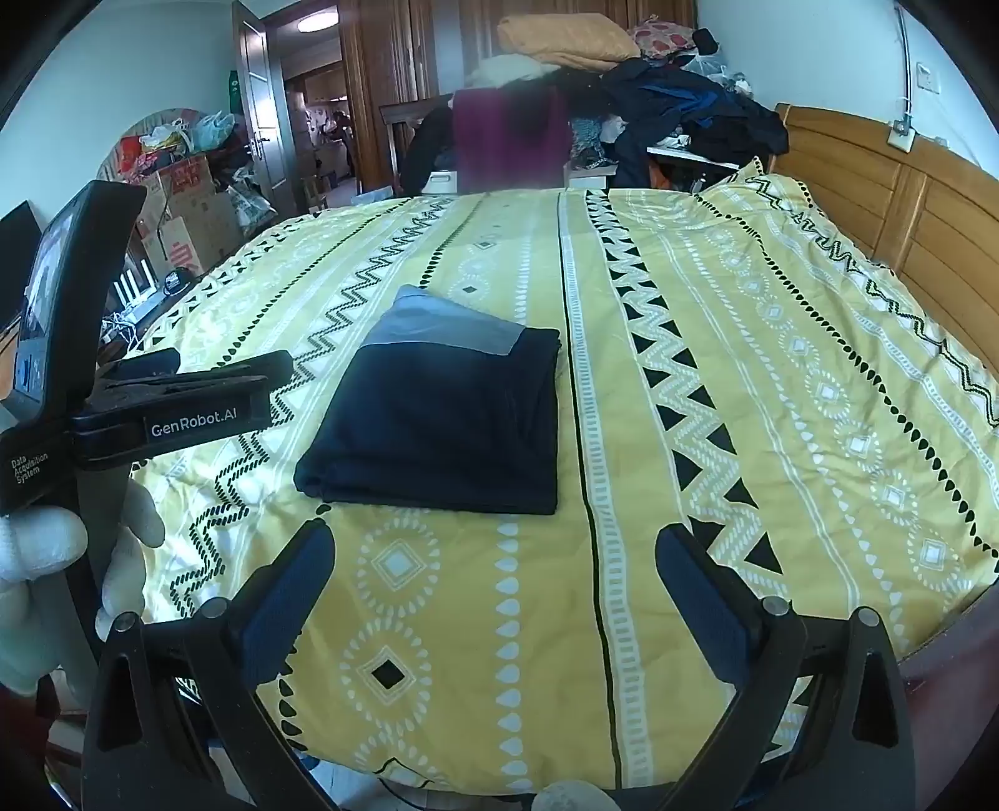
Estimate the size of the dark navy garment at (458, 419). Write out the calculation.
Actual span: about 23.0 cm
Endpoints: (324, 417), (557, 421)
Span in the image = sqrt((557 - 324)^2 + (421 - 417)^2) = 233 px
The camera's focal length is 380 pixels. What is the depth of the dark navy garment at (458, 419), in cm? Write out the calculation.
Depth = focal length * actual span / span in the image = 380 * 23.0 / 233 = 37.5 cm
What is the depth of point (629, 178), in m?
1.100
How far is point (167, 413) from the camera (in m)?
0.085
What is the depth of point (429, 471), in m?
0.317
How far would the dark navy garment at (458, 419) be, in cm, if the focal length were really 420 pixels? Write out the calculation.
Depth = focal length * actual span / span in the image = 420 * 23.0 / 233 = 41.5 cm
